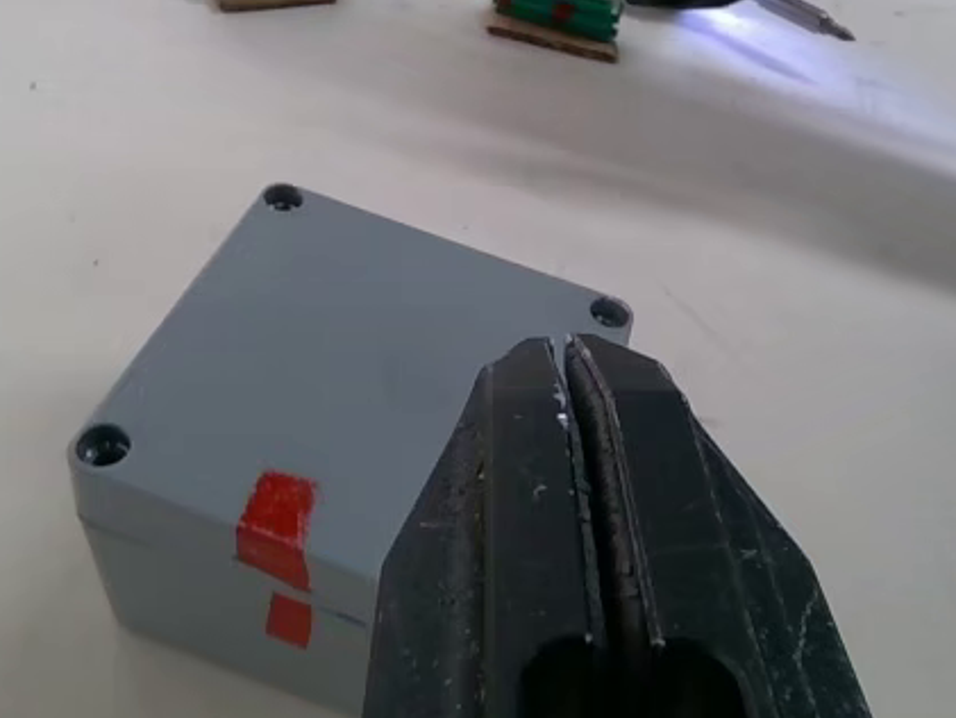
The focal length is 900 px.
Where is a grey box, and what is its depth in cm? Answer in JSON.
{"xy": [250, 471], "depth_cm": 13.2}
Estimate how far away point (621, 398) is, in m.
0.078
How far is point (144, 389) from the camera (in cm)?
13.8
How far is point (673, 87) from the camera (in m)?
0.335
